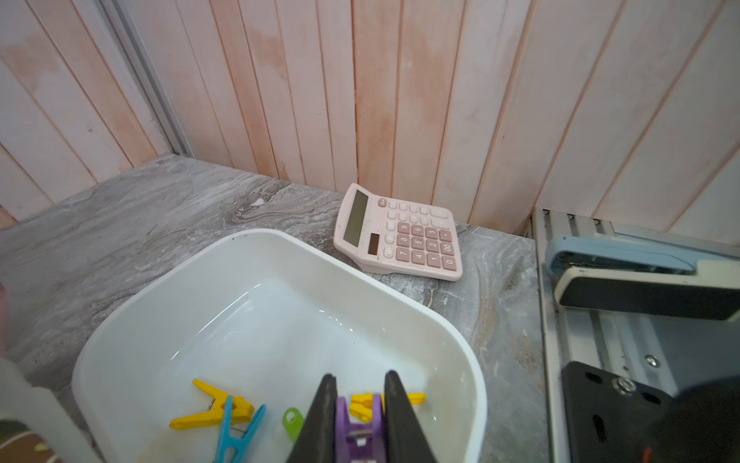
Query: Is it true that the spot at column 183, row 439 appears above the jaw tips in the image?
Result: No.
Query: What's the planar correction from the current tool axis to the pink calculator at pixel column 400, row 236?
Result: You'd move 0.043m to the right and 0.050m down.
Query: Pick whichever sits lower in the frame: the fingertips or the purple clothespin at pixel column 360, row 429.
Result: In the frame, the purple clothespin at pixel column 360, row 429 appears lower than the fingertips.
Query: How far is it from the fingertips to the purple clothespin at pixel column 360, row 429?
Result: 0.014m from the fingertips.
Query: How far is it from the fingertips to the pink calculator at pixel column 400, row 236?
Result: 0.221m from the fingertips.
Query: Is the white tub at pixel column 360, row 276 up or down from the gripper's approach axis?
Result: Move the gripper down.
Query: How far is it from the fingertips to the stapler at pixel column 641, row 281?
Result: 0.277m from the fingertips.
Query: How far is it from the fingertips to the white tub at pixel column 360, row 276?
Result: 0.113m from the fingertips.
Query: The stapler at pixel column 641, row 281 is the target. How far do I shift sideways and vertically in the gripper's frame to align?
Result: Shift 0.244m to the right and 0.046m down.
